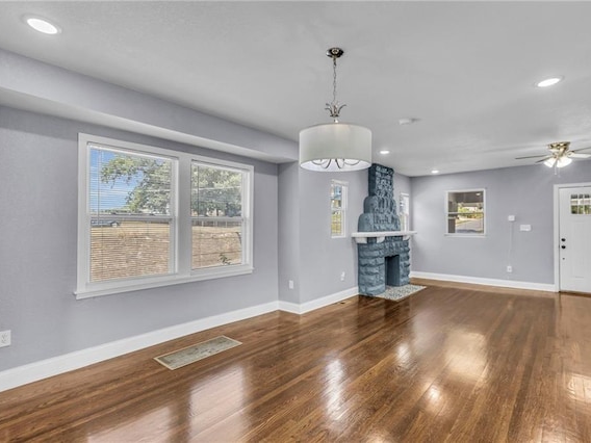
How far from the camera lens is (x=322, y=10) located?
1884mm

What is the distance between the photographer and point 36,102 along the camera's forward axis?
8.83 feet

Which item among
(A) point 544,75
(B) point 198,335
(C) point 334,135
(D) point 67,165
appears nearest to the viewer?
(C) point 334,135

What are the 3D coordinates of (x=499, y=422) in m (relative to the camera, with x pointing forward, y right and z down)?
(2.16, 1.38, 1.35)

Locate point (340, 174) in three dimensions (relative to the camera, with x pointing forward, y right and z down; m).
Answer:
(5.78, 0.81, -0.84)

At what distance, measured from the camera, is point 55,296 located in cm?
301

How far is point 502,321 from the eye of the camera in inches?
172

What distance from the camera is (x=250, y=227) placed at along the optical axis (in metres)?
4.75

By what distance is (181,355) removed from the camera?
133 inches

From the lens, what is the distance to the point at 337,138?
6.94ft

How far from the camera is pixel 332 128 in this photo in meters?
2.13

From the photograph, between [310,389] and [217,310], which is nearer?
[310,389]

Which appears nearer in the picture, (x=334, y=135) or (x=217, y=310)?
(x=334, y=135)

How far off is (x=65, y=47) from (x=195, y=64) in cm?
86

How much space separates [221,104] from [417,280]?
239 inches

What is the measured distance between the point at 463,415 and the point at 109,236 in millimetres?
3433

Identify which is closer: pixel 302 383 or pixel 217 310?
pixel 302 383

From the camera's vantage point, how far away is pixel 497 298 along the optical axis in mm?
5674

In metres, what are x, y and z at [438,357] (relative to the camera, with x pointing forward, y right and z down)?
(3.24, 1.43, 1.36)

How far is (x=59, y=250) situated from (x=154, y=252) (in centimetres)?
88

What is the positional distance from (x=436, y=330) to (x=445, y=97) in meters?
2.74

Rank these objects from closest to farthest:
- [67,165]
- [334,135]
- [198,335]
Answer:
[334,135] → [67,165] → [198,335]

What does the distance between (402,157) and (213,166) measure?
3378 mm
